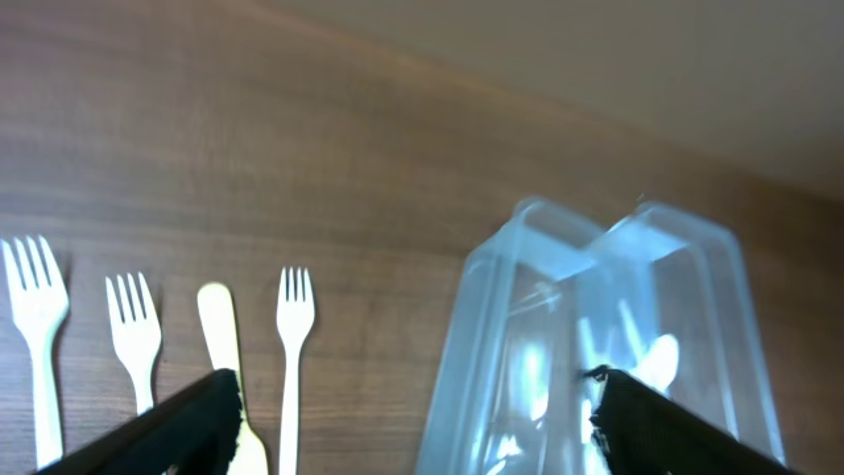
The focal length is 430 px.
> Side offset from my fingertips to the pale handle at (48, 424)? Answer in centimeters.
Roughly 22.5 cm left.
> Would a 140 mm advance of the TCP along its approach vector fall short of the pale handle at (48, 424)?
no
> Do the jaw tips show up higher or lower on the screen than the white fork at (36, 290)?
In the photo, the jaw tips appear lower than the white fork at (36, 290).
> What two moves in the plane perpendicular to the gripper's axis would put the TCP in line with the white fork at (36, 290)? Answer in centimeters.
Shift 24.9 cm left and 7.8 cm down.
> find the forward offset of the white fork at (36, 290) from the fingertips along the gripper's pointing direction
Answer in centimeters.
About 15.9 cm.
